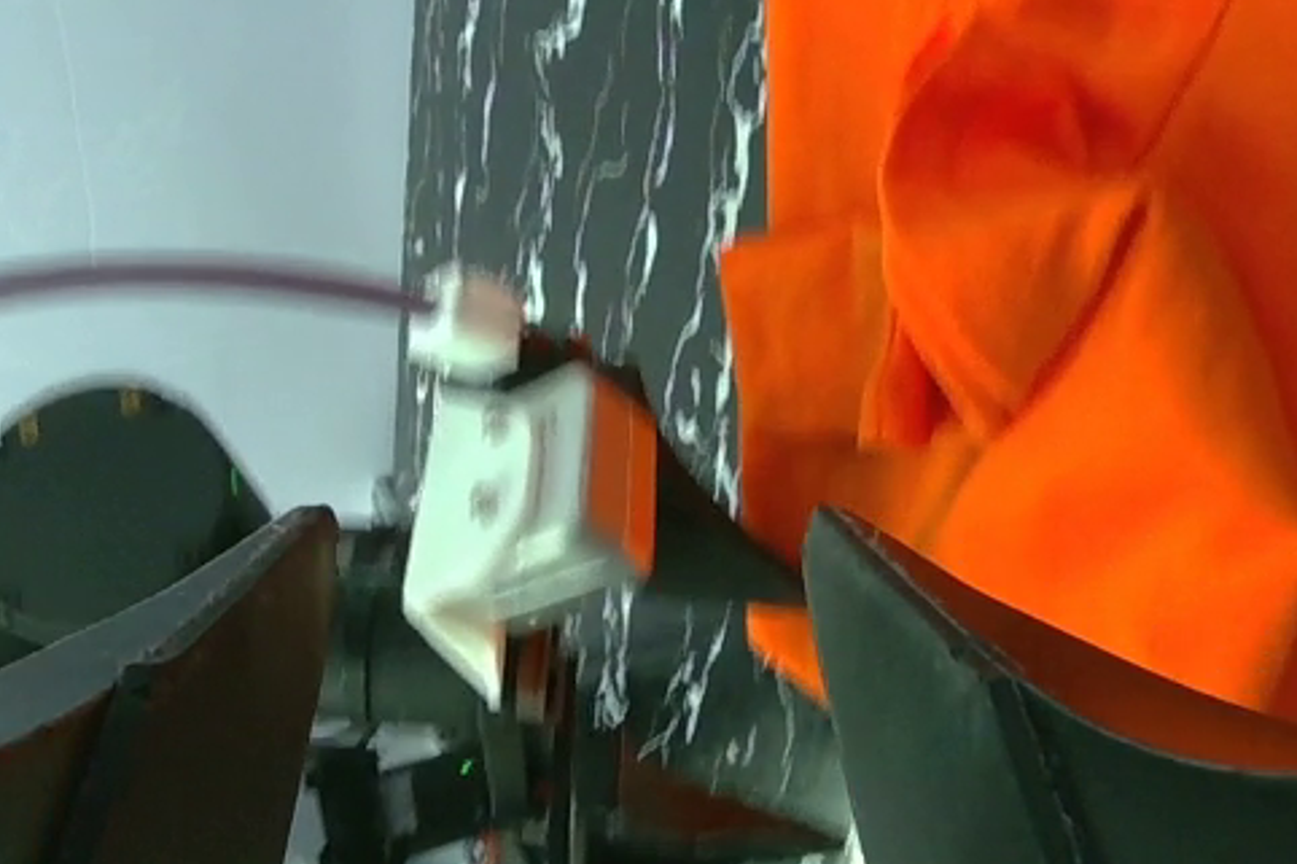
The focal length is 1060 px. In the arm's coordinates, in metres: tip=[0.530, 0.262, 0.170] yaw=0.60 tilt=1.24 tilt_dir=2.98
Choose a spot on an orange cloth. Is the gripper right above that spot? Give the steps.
Orange cloth: pixel (1083, 292)
Going straight down, the gripper lands at: (1219, 424)
Error right in the image ≈ -0.030 m
Error up in the image ≈ 0.025 m
Image right, in the arm's axes = (cos(yaw), sin(yaw)) = (cos(0.60), sin(0.60)) = (0.825, 0.565)
Image up, in the arm's axes = (-sin(yaw), cos(yaw)) = (-0.565, 0.825)
Move = error right · image right + error up · image up = -0.030 · (0.825, 0.565) + 0.025 · (-0.565, 0.825) = (-0.039, 0.004) m
Goal = tip + move = (0.530, 0.262) + (-0.039, 0.004) = (0.491, 0.266) m
Distance to move = √((-0.039)² + 0.004²) = 0.039 m
Lined up (within 0.02 m)? 0.039 ≥ 0.02, so no
